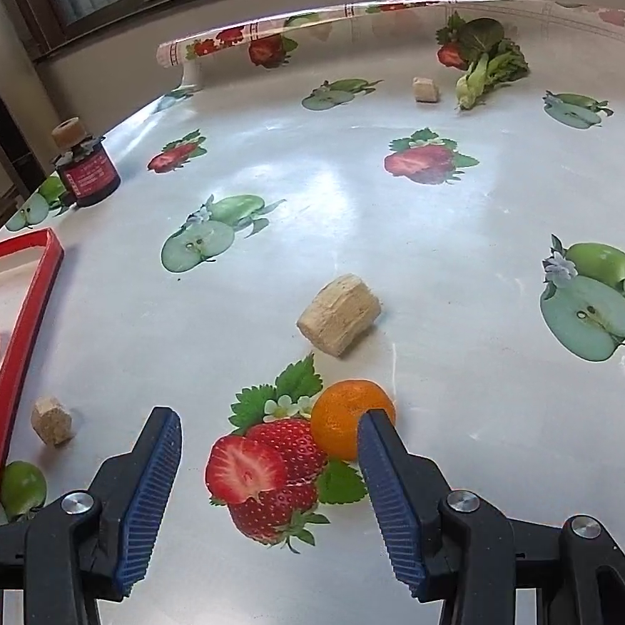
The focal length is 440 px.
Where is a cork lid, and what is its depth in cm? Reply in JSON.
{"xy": [70, 134], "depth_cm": 39.0}
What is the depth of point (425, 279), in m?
0.240
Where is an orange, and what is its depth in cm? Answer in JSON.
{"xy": [335, 414], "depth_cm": 17.1}
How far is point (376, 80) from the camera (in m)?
0.465
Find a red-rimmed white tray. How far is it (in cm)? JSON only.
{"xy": [3, 285], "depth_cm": 36.7}
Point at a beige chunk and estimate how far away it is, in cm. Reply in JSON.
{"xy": [344, 307], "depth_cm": 21.2}
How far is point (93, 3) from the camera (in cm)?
164.9
